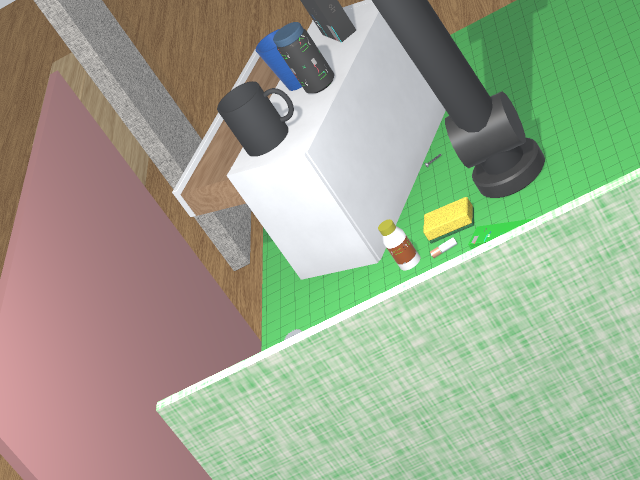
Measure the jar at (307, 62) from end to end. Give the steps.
True span ≈ 13.6 cm
Edge pixels: (283, 26), (324, 88)
Span in the image = √((324 - 283)² + (88 - 26)²) = 74 px
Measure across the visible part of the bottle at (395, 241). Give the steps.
True span ≈ 10.0 cm
Edge pixels: (383, 221), (412, 266)
Span in the image = √((412 - 383)² + (266 - 221)²) = 54 px
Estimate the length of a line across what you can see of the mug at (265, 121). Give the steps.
True span ≈ 13.3 cm
Edge pixels: (240, 85), (280, 142)
Span in the image = √((280 - 240)² + (142 - 85)²) = 70 px
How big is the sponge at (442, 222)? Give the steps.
True span ≈ 9.5 cm
Edge pixels: (424, 230), (473, 209)
Span in the image = √((473 - 424)² + (230 - 209)²) = 53 px
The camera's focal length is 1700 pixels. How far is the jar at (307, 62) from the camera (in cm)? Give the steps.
Distance from the camera = focal length × true span / span in the image = 1700 × 13.6 / 74 = 312.4 cm
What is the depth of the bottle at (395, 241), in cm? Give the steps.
Distance from the camera = focal length × true span / span in the image = 1700 × 10.0 / 54 = 314.8 cm
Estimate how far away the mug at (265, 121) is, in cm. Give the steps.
Distance from the camera = focal length × true span / span in the image = 1700 × 13.3 / 70 = 323.0 cm
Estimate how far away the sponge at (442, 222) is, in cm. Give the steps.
Distance from the camera = focal length × true span / span in the image = 1700 × 9.5 / 53 = 304.7 cm
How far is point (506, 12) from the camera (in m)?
3.625
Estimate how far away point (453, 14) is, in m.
5.223
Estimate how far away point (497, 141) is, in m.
3.024
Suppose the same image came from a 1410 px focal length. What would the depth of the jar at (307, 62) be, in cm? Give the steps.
Distance from the camera = focal length × true span / span in the image = 1410 × 13.6 / 74 = 259.1 cm
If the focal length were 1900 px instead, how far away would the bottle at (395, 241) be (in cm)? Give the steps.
Distance from the camera = focal length × true span / span in the image = 1900 × 10.0 / 54 = 351.9 cm
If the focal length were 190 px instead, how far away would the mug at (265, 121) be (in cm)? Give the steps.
Distance from the camera = focal length × true span / span in the image = 190 × 13.3 / 70 = 36.1 cm
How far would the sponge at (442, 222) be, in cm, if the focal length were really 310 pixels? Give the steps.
Distance from the camera = focal length × true span / span in the image = 310 × 9.5 / 53 = 55.6 cm
